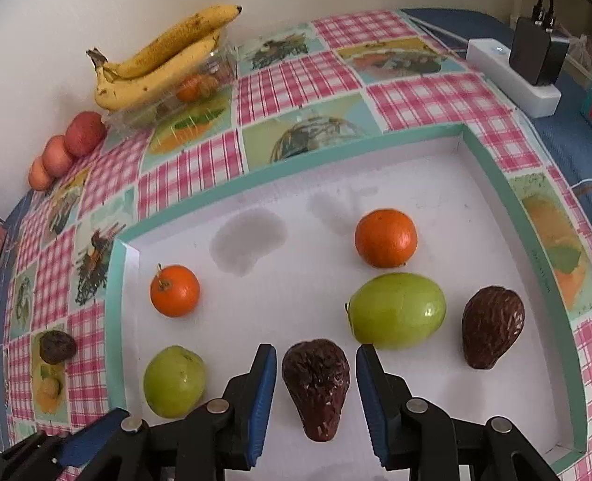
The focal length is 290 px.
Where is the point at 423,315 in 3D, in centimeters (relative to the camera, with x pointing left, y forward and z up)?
(-5.9, 12.1, -3.4)

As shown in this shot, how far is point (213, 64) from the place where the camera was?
0.910ft

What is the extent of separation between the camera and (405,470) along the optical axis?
4.41 inches

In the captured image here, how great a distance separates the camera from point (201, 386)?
14.9 centimetres

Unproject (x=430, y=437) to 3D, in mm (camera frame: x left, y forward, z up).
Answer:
(-34, 54, -49)

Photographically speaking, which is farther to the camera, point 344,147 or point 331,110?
point 331,110

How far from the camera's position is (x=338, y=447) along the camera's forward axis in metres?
0.13

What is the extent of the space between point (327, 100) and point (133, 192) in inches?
8.57

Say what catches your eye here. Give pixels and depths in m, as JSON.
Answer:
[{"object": "brown fruit", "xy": [317, 388], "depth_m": 0.123}]

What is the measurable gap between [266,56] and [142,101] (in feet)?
0.56

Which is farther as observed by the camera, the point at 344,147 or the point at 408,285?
the point at 344,147

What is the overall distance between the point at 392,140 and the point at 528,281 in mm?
129

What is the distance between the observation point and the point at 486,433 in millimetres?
53

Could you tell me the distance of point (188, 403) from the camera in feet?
0.47

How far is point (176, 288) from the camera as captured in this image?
0.17m

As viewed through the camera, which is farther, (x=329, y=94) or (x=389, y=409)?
(x=329, y=94)

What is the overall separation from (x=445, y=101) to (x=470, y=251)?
0.473 feet

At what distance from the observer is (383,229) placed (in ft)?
0.49
